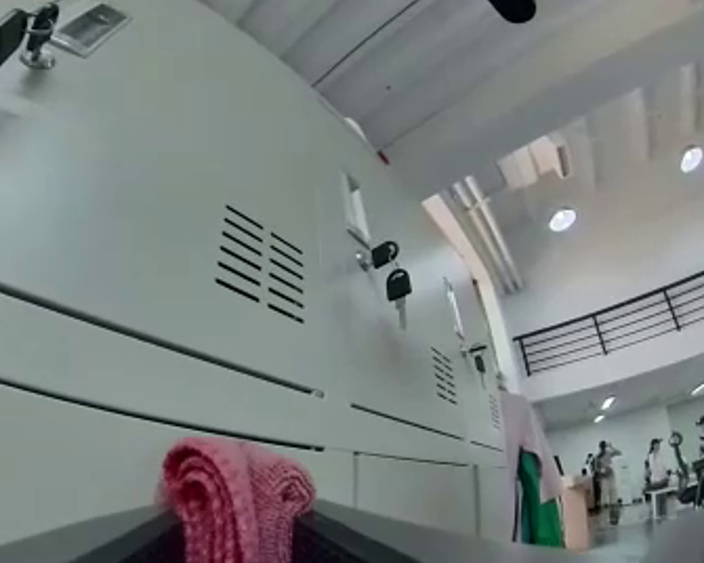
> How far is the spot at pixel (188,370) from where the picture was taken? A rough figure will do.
About 5 in from the camera.
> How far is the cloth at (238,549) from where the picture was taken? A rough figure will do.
About 2 in from the camera.
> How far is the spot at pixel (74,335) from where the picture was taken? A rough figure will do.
About 3 in from the camera.
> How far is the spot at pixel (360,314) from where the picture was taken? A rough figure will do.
About 10 in from the camera.
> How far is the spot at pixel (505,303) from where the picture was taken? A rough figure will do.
About 283 in from the camera.
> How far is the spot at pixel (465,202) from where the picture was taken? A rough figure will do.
About 220 in from the camera.
